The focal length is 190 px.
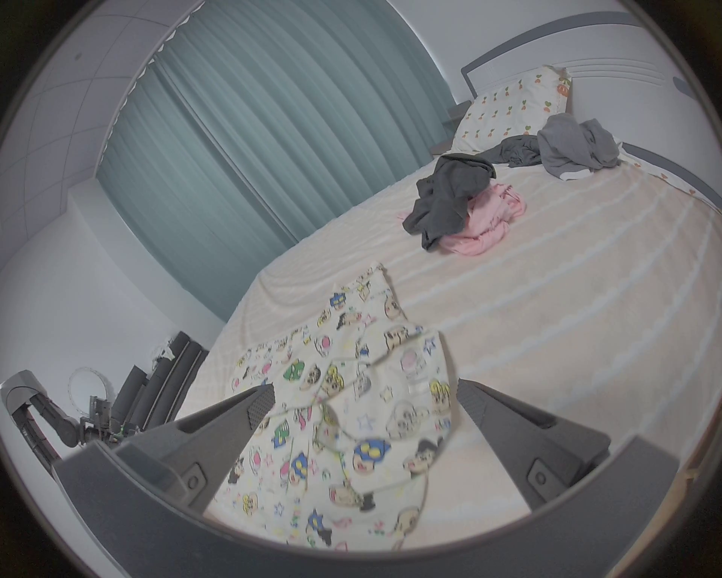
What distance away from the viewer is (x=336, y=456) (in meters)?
0.198

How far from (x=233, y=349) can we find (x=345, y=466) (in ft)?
2.294

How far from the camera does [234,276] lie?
1850 mm

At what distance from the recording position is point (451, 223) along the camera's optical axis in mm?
329

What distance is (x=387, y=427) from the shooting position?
201 mm

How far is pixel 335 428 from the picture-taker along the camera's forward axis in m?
0.237

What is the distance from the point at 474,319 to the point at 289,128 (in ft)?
5.301

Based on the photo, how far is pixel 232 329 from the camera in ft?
2.853

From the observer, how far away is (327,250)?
85.2 centimetres

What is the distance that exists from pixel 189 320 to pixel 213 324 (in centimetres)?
31.4

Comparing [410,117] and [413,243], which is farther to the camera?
[410,117]

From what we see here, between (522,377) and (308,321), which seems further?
(308,321)

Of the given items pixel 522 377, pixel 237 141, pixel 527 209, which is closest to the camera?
pixel 522 377

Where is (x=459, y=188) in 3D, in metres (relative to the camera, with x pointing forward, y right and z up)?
(0.325, 0.190, 0.194)

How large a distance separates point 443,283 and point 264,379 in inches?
17.47

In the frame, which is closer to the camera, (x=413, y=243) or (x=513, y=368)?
(x=513, y=368)

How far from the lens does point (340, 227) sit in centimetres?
100.6

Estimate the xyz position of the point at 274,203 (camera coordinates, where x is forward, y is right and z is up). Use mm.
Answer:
(1440, -705, 709)

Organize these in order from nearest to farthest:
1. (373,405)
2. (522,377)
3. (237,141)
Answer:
(522,377) < (373,405) < (237,141)

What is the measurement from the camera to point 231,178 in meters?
1.264

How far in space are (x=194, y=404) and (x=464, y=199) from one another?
108.5 cm

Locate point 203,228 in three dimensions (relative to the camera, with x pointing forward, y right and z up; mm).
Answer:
(1492, -1491, 574)

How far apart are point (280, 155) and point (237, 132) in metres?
0.405
